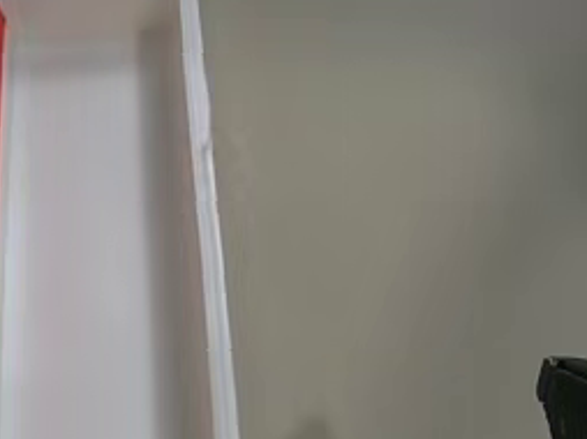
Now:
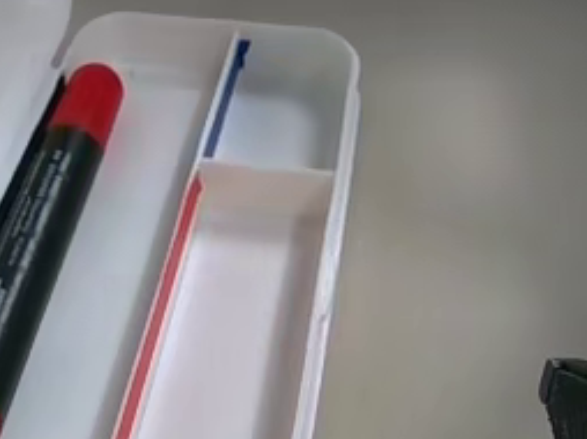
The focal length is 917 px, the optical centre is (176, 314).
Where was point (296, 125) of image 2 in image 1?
out of view
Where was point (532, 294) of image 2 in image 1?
[458, 72]
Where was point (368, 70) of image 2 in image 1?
out of view
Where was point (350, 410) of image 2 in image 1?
[268, 272]
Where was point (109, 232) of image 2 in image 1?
out of view
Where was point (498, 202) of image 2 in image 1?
out of view
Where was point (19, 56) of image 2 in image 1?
out of view
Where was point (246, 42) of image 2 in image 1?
out of view
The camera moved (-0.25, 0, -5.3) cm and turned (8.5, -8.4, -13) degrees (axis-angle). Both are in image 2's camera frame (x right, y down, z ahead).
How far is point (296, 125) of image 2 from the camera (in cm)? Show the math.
Same point in image 1: out of view, so can't triangulate
Depth by eye: about 24.8 cm
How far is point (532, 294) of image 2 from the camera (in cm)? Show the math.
Same point in image 1: (458, 72)
Lens distortion: small
Without the rotation = (458, 72) rotated by (-8.5, 8.4, 13) degrees = (639, 289)
Parallax in x = 639 - 532 = 107 px
Pixels from centre = 639 - 176 = 463 px
Depth = (focal length * move right - pixels from centre * move ahead) / parallax = (917 * (-0.25) - 463 * (-5.3)) / 107 = (-229.25 - (-2453.9)) / 107 = 2224.65 / 107 = 20.8 cm
